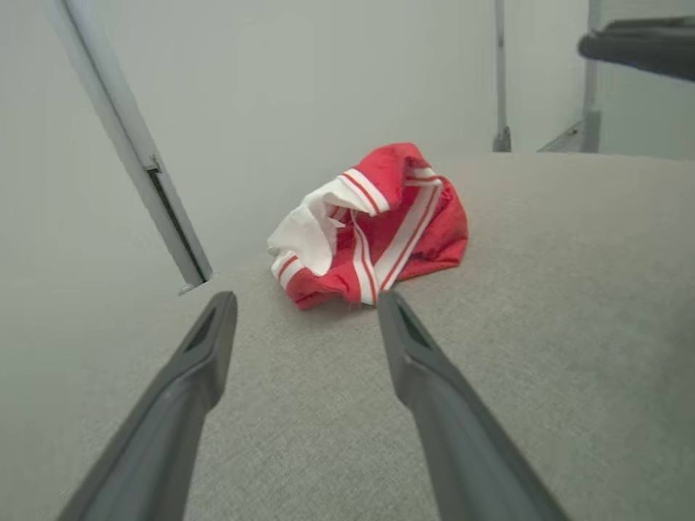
**How far away from the viewer does the point at (x=405, y=44) sit, in centimetres? No need to be exact. Answer in JSON.**
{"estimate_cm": 86}

**How far from the camera would you say the point at (x=609, y=309) is, in centimetres? No need to be exact. Answer in JSON.**
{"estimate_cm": 26}

**Could you figure out which of the point at (x=306, y=82) and the point at (x=94, y=299) is farther away? Answer in JSON.**
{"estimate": "point at (x=306, y=82)"}

**How much distance separates the camera from the point at (x=170, y=202), in centimetres? No need to be exact. Answer in JSON.**
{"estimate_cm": 65}

**For this image, determine the depth of the point at (x=343, y=486). Give it in centimetres. No need to be exact. Answer in JSON.**
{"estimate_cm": 18}

**Give me the depth of the point at (x=24, y=234). Give it in centimetres. No need to be exact. Answer in JSON.**
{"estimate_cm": 52}

**Please give distance of the point at (x=343, y=486) from the point at (x=170, y=202). Give it in centimetres. No need to be exact. Answer in JSON.**
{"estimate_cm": 62}

**Please give distance of the point at (x=609, y=309) from the point at (x=24, y=234). Give it in centimetres. No need to be exact. Answer in JSON.**
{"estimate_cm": 77}

